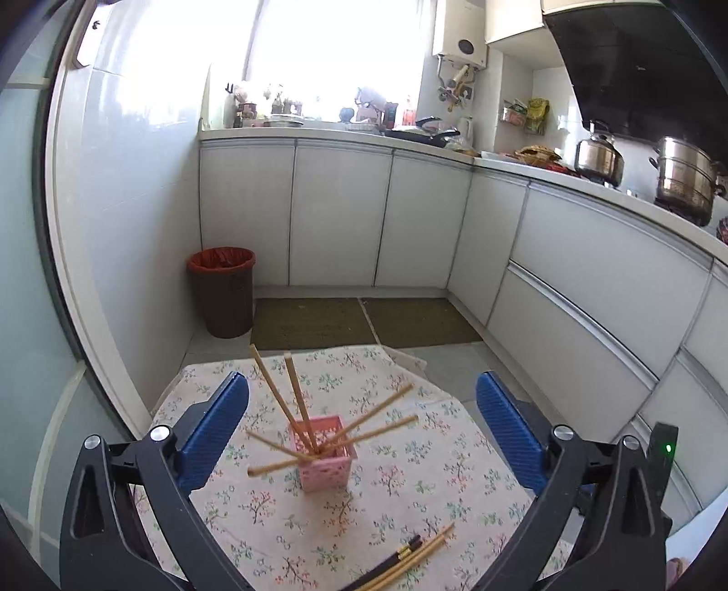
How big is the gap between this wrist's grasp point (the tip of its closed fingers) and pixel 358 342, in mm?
987

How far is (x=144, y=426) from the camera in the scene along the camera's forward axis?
0.358m

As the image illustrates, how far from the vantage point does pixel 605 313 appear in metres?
0.567

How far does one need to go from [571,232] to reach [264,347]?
1.136 metres

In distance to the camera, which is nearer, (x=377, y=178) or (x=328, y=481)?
(x=328, y=481)

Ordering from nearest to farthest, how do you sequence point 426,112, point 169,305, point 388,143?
1. point 169,305
2. point 388,143
3. point 426,112

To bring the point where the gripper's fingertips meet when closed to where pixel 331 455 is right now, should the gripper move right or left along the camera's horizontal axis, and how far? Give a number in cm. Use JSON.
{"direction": "left", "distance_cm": 4.4}

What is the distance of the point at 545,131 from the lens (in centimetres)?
119.1

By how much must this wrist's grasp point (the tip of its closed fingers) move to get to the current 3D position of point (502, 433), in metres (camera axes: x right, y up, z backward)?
(0.051, -0.016, 0.044)

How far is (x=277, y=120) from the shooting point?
1.245 meters

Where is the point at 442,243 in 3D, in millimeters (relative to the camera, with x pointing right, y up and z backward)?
(384, 267, -1325)

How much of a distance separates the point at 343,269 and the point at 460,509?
3.601 ft

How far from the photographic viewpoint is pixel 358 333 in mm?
1155

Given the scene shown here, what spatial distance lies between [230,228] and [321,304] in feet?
1.800

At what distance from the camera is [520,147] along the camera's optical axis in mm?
1341

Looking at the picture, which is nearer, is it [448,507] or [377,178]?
[448,507]

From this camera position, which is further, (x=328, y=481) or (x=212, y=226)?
(x=212, y=226)

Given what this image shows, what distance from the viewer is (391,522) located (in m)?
0.303

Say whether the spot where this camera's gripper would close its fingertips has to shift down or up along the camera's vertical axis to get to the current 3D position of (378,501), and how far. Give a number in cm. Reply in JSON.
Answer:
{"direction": "down", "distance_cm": 26.6}

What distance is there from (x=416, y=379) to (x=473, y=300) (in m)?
0.785

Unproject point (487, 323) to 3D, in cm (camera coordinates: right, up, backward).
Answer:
(53.1, -11.3, -113.2)

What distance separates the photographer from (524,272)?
0.909 metres

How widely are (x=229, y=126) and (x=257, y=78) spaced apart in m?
0.459

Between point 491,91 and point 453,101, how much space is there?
271 mm

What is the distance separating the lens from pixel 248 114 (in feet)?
4.072

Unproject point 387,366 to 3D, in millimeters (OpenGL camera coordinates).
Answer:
(50, -149, -597)

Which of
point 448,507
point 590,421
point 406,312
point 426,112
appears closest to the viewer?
point 448,507
